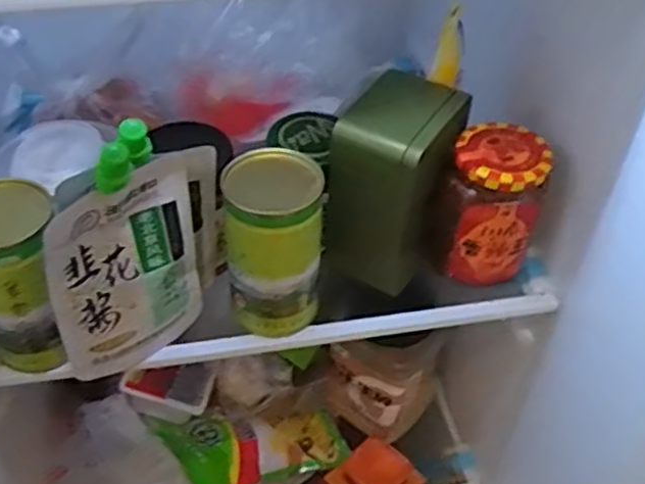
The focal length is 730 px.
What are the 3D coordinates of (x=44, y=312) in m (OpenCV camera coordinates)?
(-0.177, 0.045, 0.458)

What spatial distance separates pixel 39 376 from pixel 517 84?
43.5 centimetres

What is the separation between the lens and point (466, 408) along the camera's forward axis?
781mm

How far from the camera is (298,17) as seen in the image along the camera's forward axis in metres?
0.628

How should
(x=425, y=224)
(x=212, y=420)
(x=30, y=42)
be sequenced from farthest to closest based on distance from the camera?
1. (x=212, y=420)
2. (x=425, y=224)
3. (x=30, y=42)

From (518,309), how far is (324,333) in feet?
0.490

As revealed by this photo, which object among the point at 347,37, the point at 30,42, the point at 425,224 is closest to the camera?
the point at 30,42

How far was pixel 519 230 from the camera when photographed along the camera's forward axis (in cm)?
52.6

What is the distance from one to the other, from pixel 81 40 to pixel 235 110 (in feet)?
0.572

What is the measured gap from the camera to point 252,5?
597 millimetres

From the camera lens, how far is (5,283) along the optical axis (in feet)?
1.429

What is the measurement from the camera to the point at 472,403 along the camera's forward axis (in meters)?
0.770

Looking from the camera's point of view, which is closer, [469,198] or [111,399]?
[469,198]

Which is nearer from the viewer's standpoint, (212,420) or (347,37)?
(347,37)

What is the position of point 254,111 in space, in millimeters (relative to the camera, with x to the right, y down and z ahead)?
(-63, -120, 671)

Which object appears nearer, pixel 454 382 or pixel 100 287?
pixel 100 287

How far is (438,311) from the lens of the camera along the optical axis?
548mm

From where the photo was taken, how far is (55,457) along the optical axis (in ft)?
2.258

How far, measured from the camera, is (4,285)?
1.431 ft

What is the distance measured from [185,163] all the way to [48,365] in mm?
178

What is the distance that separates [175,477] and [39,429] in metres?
0.142

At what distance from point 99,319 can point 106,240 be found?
0.056 metres

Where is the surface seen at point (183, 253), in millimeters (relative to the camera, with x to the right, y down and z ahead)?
(-92, 8, 480)
